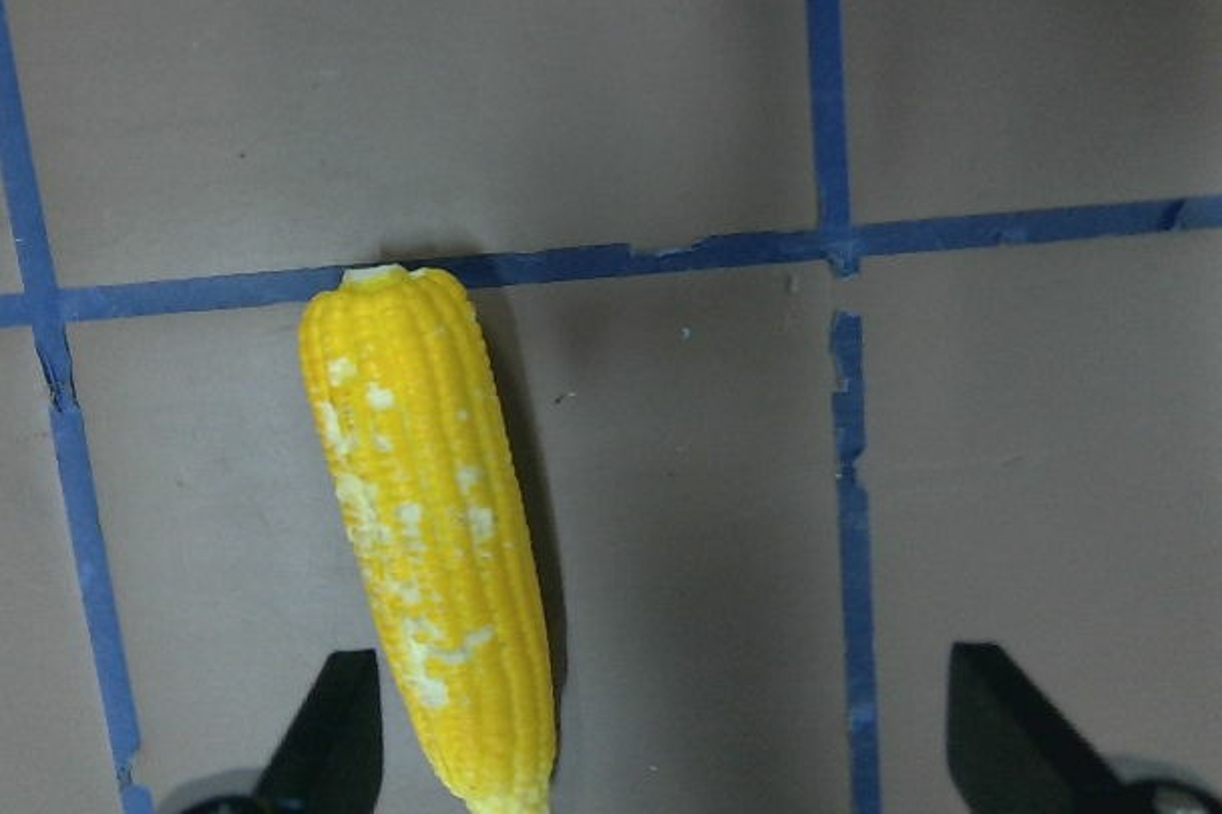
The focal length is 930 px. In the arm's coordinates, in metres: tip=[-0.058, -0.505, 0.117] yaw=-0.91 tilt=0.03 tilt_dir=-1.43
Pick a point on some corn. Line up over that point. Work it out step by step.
Corn: pixel (429, 533)
Going straight down, the gripper lands at: (614, 462)
Error right in the picture ~ -0.051 m
Error up in the picture ~ -0.004 m
Picture right, in the arm's axes = (cos(yaw), sin(yaw)) = (cos(-0.91), sin(-0.91)) = (0.614, -0.790)
Picture up, in the arm's axes = (-sin(yaw), cos(yaw)) = (0.790, 0.614)
Move = error right * picture right + error up * picture up = -0.051 * (0.614, -0.790) + (-0.004) * (0.790, 0.614) = (-0.034, 0.038) m
New position = tip + move = (-0.058, -0.505) + (-0.034, 0.038) = (-0.092, -0.467) m
Length of the move = sqrt((-0.034)**2 + 0.038**2) = 0.051 m
Lined up before moving (within 0.02 m)? 0.051 >= 0.02, so no
